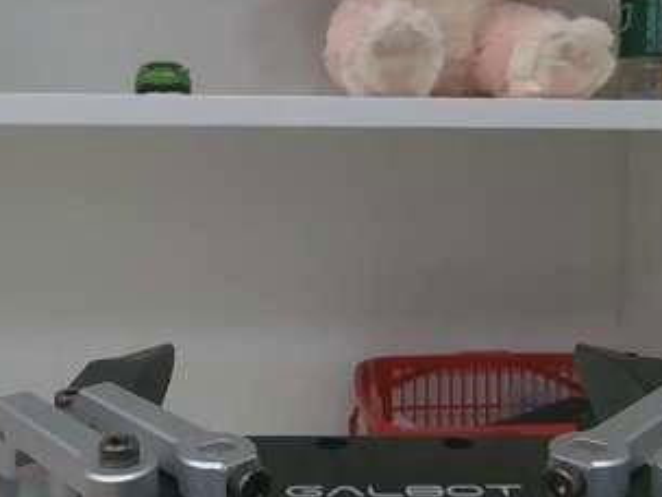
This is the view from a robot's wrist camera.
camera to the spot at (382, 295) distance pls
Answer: ~780 mm
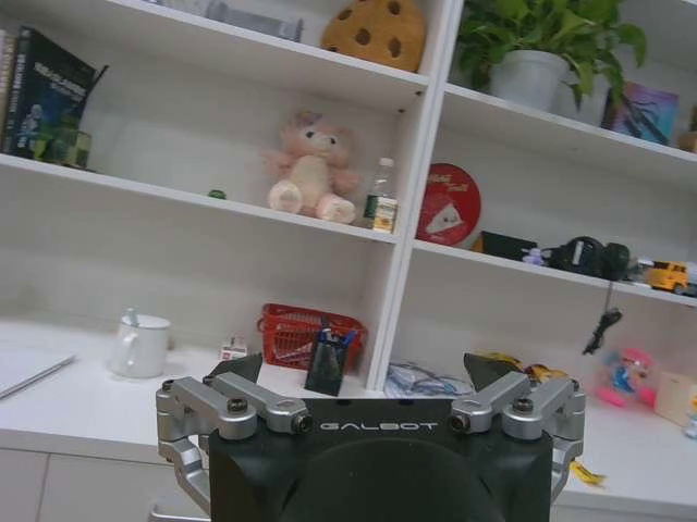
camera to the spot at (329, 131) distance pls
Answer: ~1022 mm
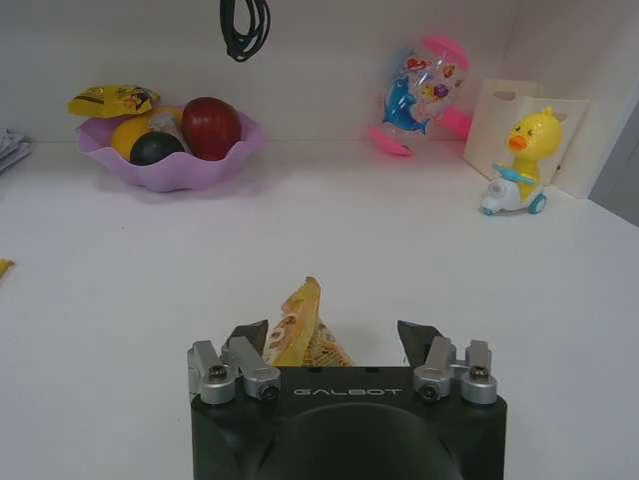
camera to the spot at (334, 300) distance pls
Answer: ~327 mm
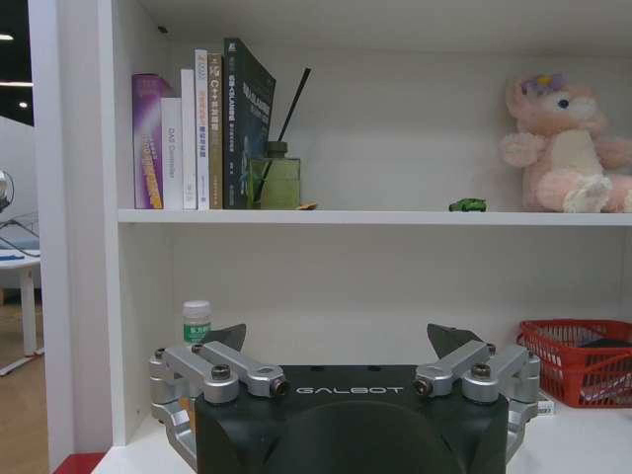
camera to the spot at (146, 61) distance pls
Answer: ~634 mm
